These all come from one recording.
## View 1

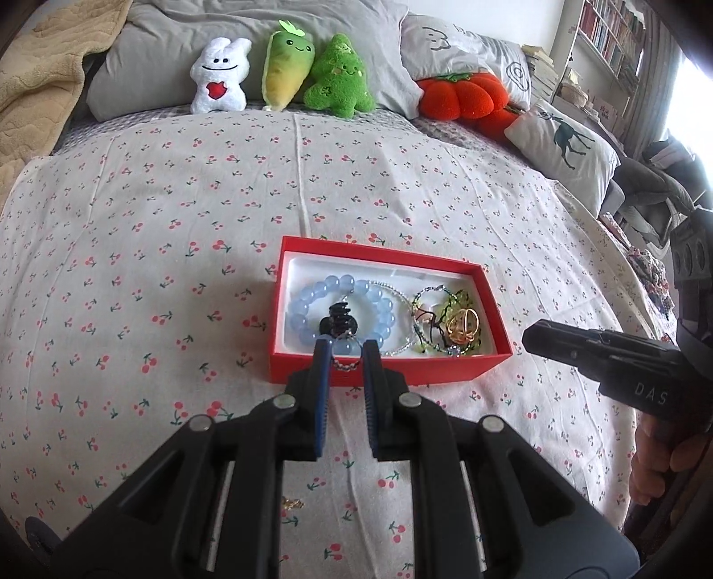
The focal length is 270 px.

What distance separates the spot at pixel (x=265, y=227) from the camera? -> 26.6 centimeters
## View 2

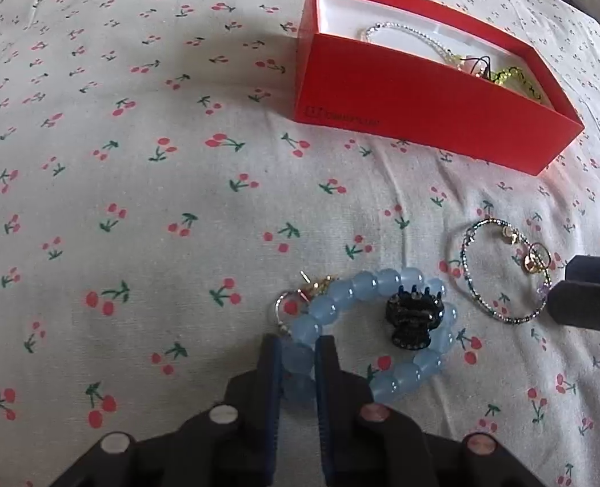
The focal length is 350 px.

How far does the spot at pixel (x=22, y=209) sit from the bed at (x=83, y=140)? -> 4.8 centimeters
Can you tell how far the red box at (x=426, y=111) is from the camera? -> 16.8 centimeters
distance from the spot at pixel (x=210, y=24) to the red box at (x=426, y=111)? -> 16.4 centimeters
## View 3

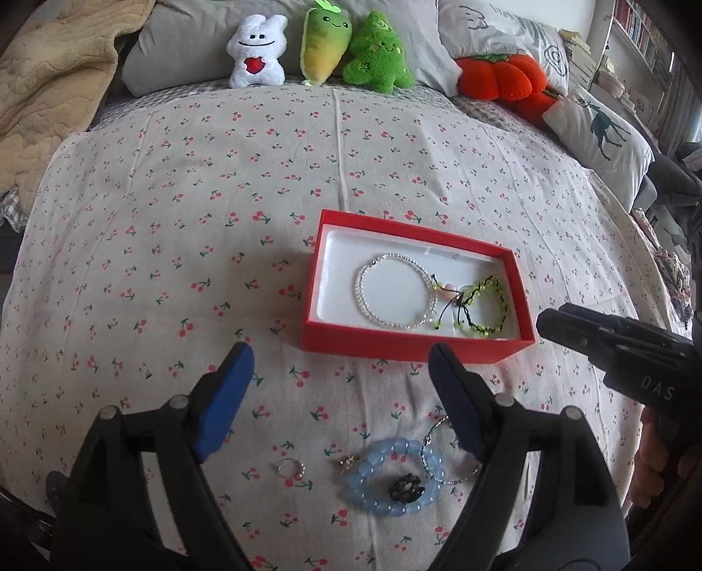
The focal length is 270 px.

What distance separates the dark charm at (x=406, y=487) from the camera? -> 14.2 centimeters
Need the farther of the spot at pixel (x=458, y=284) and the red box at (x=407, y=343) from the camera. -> the spot at pixel (x=458, y=284)
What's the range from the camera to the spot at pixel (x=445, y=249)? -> 21.5 centimeters
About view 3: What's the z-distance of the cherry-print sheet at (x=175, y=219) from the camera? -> 24.0 centimeters
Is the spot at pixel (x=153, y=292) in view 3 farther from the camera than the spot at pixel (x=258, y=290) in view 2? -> yes
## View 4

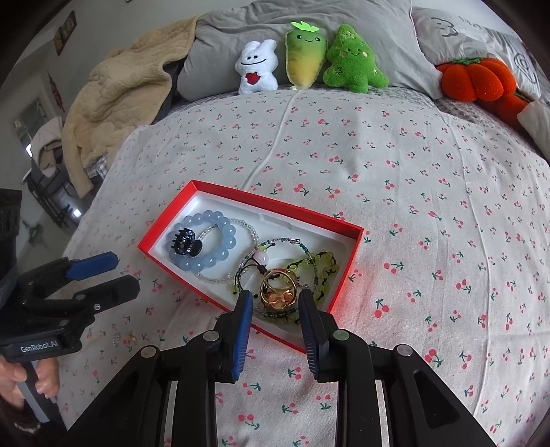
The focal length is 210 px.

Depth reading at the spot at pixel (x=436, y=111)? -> 25.7 centimeters
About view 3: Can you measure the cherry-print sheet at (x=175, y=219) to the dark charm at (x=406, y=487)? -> 31.6 centimeters
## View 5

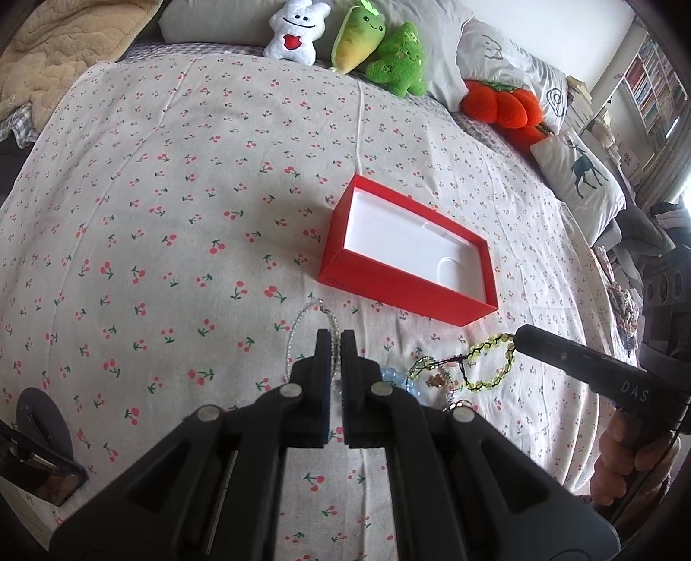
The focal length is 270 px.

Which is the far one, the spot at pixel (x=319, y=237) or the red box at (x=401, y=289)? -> the spot at pixel (x=319, y=237)
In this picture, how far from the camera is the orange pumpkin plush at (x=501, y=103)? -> 59.4 centimeters
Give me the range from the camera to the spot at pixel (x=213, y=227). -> 22.3 centimeters
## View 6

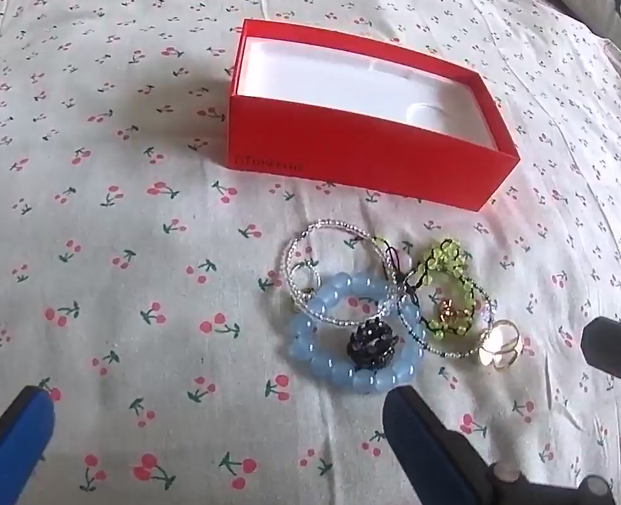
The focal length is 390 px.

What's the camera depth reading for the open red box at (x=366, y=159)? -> 22.2 centimeters
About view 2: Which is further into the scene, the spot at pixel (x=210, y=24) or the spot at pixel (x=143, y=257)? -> the spot at pixel (x=210, y=24)
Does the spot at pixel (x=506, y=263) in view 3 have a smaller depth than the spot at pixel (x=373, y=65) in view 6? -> yes
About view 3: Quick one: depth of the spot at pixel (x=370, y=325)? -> 17.9 centimeters
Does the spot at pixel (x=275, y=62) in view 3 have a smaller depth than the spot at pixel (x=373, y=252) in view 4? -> no
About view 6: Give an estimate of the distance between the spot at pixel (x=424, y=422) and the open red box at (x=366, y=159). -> 16.4 centimeters
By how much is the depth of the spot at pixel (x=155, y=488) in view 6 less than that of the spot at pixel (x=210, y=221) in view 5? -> 9.2 centimeters
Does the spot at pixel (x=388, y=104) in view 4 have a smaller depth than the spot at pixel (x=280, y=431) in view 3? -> no
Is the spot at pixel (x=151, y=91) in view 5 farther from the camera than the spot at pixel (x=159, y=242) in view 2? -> yes
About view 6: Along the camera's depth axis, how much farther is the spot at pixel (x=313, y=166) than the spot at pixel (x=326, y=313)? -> 3.4 centimeters
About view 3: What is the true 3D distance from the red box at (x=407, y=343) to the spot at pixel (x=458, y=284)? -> 7.8 centimeters
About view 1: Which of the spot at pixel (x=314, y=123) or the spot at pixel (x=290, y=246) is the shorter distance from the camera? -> the spot at pixel (x=290, y=246)
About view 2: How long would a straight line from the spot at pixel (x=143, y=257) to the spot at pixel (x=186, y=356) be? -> 4.3 centimeters
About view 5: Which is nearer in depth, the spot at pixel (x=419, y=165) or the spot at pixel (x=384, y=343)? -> the spot at pixel (x=384, y=343)
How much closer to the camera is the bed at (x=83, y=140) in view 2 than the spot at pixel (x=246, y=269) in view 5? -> 6.3 centimeters
